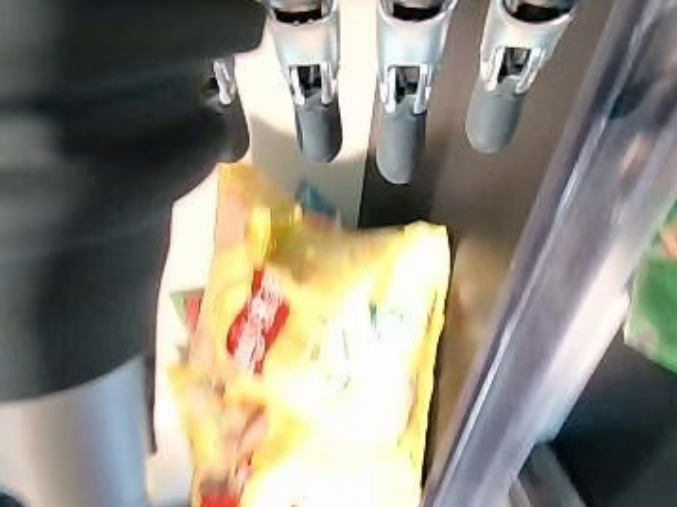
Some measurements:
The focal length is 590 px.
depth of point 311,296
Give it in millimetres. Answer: 400 mm.
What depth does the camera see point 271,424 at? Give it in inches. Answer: 16.0 in.
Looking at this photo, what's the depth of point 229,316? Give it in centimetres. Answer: 41.3 cm.
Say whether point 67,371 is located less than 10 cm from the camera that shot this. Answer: Yes.
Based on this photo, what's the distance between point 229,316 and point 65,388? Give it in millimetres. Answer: 354 mm.
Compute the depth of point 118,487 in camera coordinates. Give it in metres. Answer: 0.072 m.
